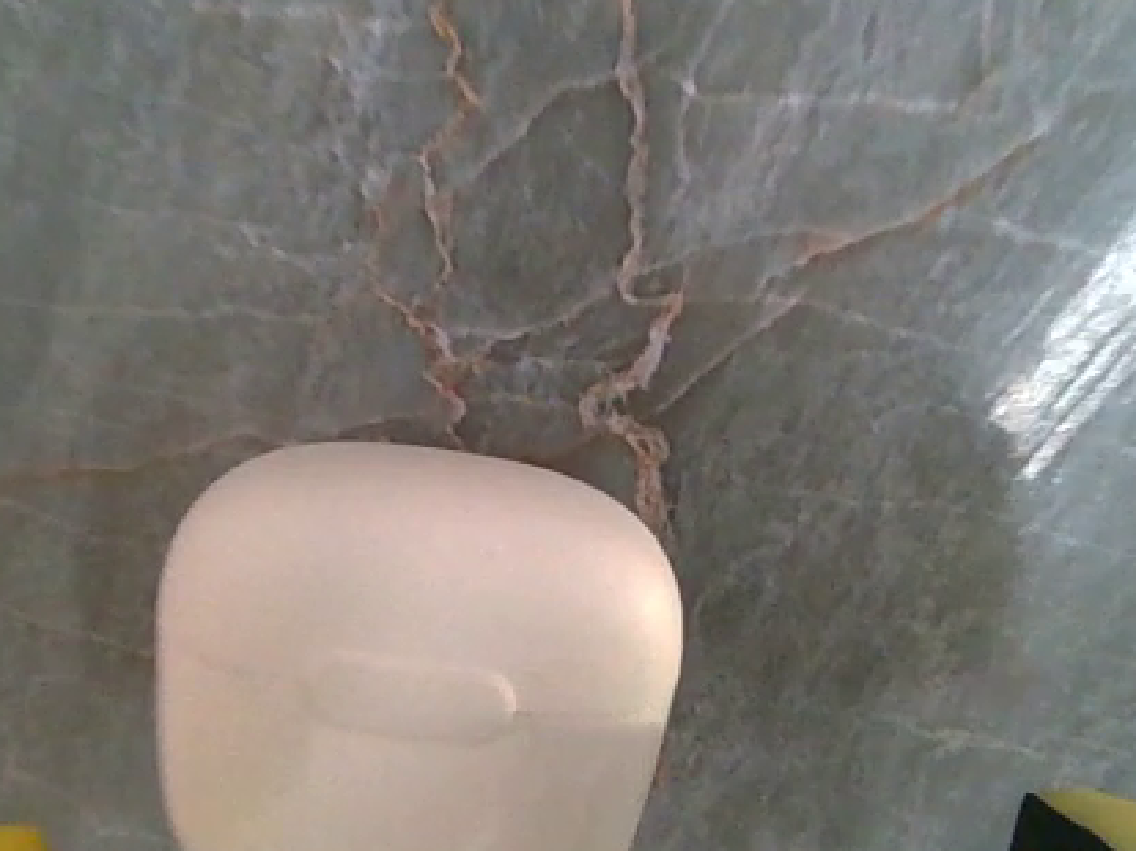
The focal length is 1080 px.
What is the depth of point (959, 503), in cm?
10.3
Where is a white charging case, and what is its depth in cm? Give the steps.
Location: (423, 640)
Edges: (156, 653), (664, 726)
Size in the image = √((664 - 156)² + (726 - 653)²) = 513 px
Actual size ≈ 4.5 cm
Distance from the camera = focal length × actual size / size in the image = 1080 × 4.5 / 513 = 9.5 cm
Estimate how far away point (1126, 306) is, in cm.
9.6
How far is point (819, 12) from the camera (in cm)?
8.9
